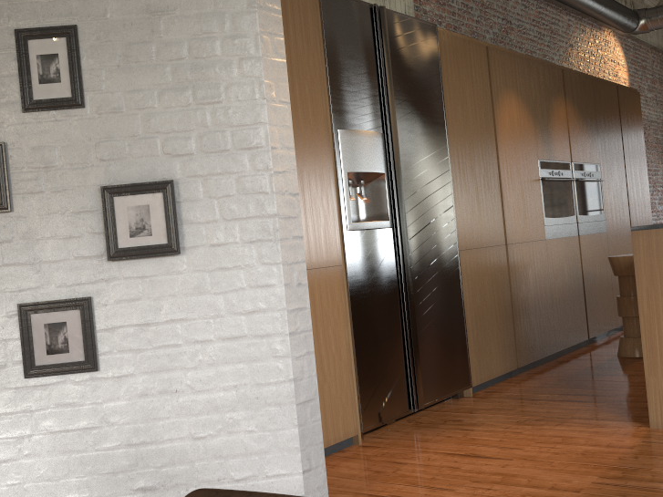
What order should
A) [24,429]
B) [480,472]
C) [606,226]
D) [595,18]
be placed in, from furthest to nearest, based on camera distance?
[595,18] > [606,226] > [480,472] > [24,429]

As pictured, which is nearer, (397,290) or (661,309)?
(661,309)

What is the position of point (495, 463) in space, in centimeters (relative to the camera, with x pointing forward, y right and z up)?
(457, 93, -122)

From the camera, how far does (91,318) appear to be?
371 cm

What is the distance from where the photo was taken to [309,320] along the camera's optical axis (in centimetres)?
390

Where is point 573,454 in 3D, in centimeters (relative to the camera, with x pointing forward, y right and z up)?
(459, 138, -118)

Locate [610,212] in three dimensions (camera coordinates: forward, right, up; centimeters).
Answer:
(947, 329, 42)

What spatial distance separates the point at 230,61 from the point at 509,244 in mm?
4177

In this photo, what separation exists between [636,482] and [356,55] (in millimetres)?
3271

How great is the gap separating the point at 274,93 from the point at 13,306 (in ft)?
5.08

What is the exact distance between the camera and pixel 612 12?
37.4 ft

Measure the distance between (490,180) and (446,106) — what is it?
2.90 feet

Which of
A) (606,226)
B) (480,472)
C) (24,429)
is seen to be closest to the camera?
(24,429)

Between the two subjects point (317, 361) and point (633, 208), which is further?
point (633, 208)

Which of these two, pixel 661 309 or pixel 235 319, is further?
pixel 661 309

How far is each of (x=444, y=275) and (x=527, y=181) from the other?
1911 mm

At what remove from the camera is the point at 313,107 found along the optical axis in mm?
5209

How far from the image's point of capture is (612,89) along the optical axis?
9.86 metres

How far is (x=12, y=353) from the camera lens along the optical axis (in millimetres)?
3703

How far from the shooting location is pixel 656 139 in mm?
14289

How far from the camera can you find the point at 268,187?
3771mm

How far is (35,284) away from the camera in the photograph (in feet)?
12.2

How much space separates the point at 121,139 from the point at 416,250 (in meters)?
2.84
